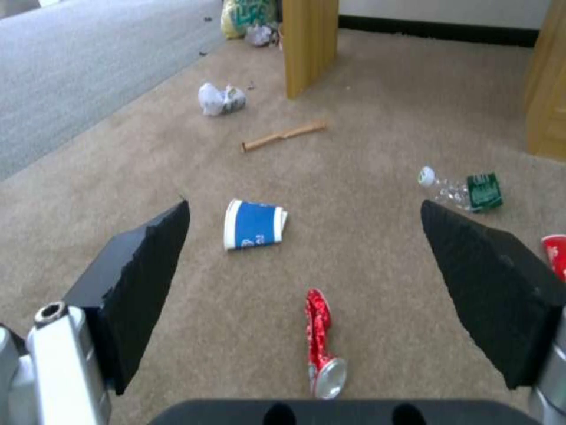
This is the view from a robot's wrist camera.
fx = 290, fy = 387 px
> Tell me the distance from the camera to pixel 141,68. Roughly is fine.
Roughly 129 centimeters.
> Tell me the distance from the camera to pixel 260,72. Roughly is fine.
Roughly 112 centimeters.
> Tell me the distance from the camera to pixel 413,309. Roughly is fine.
Roughly 46 centimeters.
